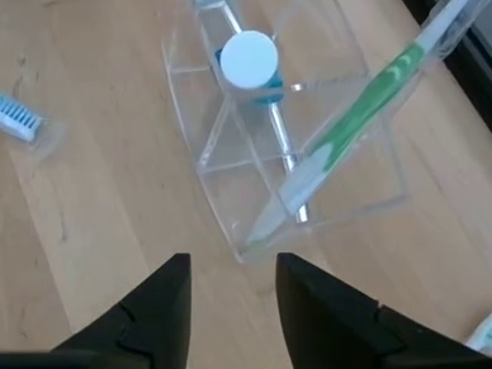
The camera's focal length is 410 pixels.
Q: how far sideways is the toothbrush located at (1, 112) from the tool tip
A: 11.3 centimeters left.
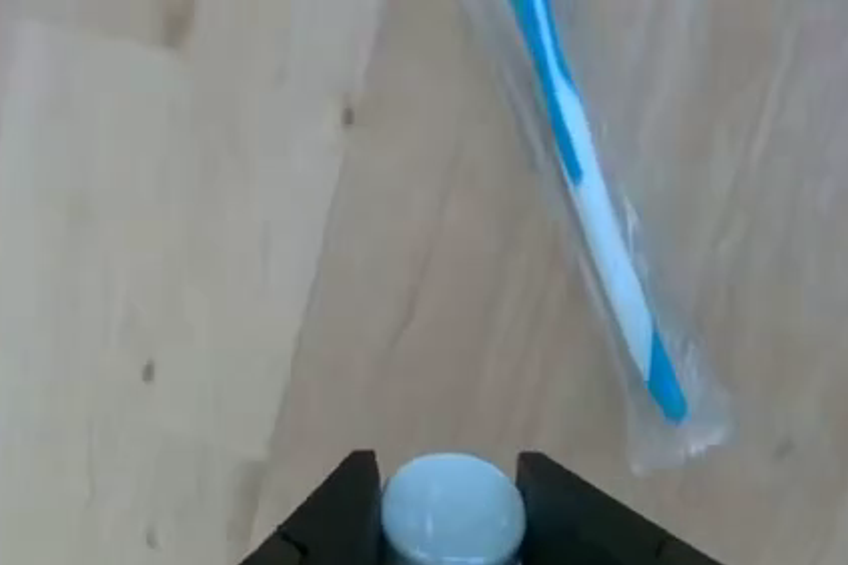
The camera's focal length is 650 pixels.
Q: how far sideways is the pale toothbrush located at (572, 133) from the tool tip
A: 3.3 centimeters right.
